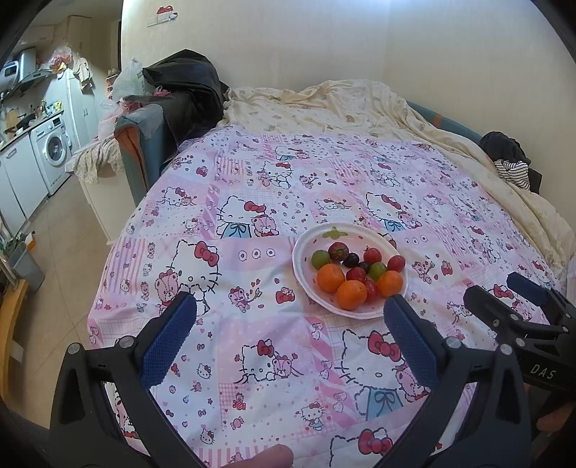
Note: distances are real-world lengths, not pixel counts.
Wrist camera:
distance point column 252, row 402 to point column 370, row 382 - 13.7 centimetres
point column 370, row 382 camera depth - 20.3 centimetres
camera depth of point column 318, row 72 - 130.4 centimetres
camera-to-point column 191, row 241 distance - 32.9 centimetres
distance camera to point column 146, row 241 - 31.2 centimetres
